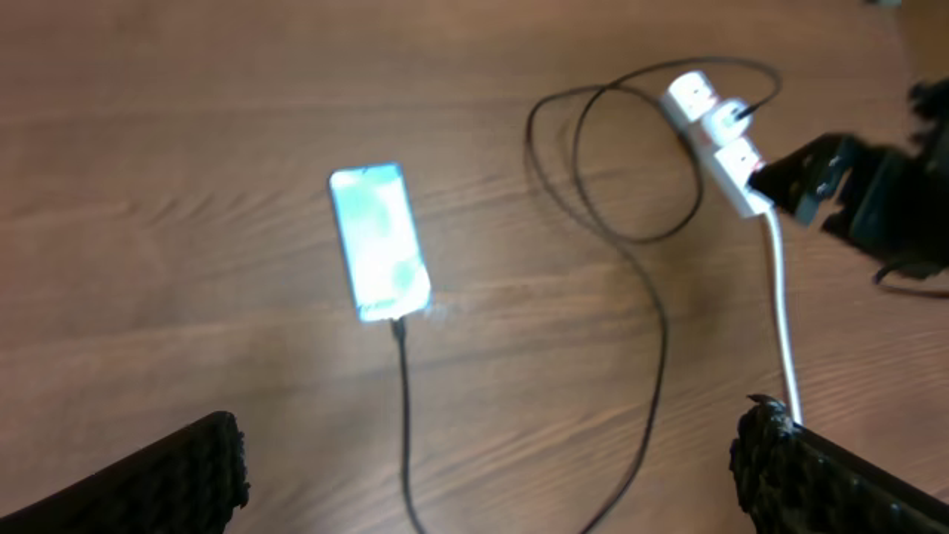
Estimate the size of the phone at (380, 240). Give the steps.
Actual size ≈ 16.1 cm
Endpoints: (365, 167), (397, 318)
Size in pixels = √((397 - 365)² + (318 - 167)²) = 154 px
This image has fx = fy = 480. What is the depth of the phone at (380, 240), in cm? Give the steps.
Distance from the camera = focal length × actual size / size in pixels = 480 × 16.1 / 154 = 50.2 cm
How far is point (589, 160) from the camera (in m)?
0.594
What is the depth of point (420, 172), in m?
0.530
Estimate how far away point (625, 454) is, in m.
0.544
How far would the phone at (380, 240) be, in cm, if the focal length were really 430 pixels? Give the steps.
Distance from the camera = focal length × actual size / size in pixels = 430 × 16.1 / 154 = 45.0 cm
